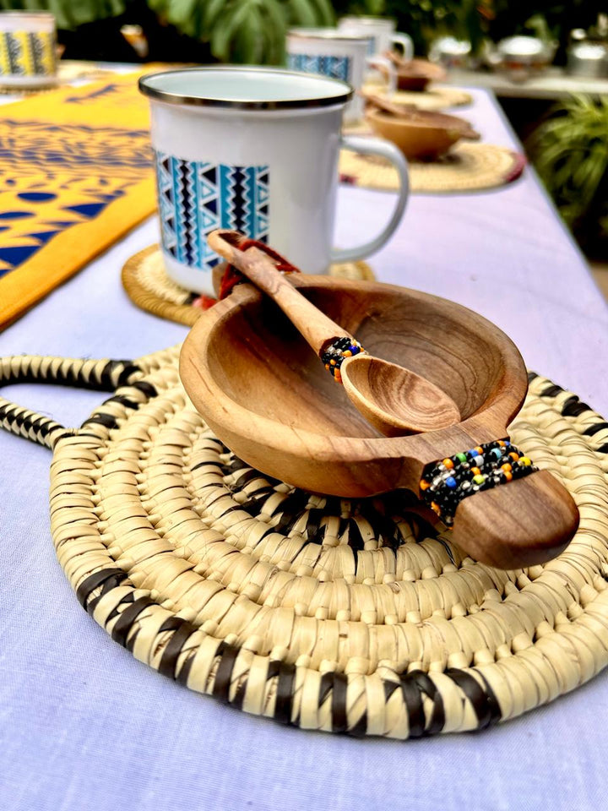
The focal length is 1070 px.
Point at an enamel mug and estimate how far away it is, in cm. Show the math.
Position in the image: (253, 165)
Endpoints: (152, 134), (403, 208)
Apparent span = √((403 - 152)² + (208 - 134)²) = 262 px
Actual span ≈ 11.3 cm
Depth = focal length · actual span / apparent span = 1070 · 11.3 / 262 = 46.1 cm
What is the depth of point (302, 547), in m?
0.35
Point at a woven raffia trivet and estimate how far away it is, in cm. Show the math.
Position in the image: (177, 298)
Endpoints: (124, 288), (372, 275)
Apparent span = √((372 - 124)² + (288 - 275)²) = 248 px
Actual span ≈ 11.8 cm
Depth = focal length · actual span / apparent span = 1070 · 11.8 / 248 = 50.9 cm
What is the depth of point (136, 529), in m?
0.35
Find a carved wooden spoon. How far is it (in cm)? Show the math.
Position in the image: (344, 351)
Endpoints: (212, 232), (432, 430)
Apparent span = √((432 - 212)² + (430 - 232)²) = 296 px
Actual span ≈ 10.2 cm
Depth = focal length · actual span / apparent span = 1070 · 10.2 / 296 = 36.9 cm
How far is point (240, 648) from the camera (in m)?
0.32
